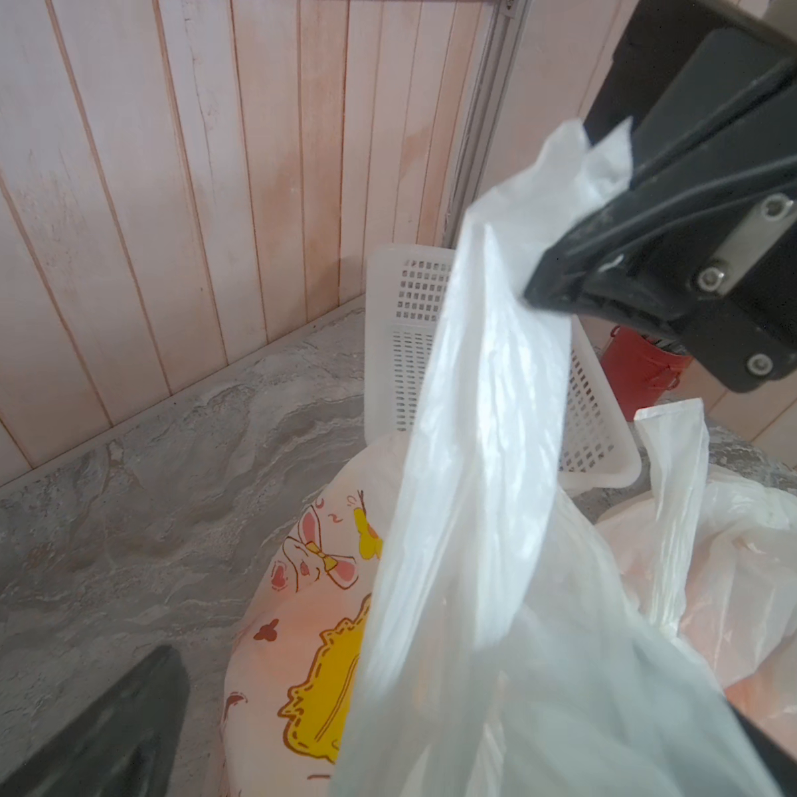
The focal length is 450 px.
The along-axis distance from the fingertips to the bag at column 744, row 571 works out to 19 cm.
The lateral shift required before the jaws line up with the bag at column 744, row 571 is 26 cm right.
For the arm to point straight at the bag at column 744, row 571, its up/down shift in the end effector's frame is 17 cm down.
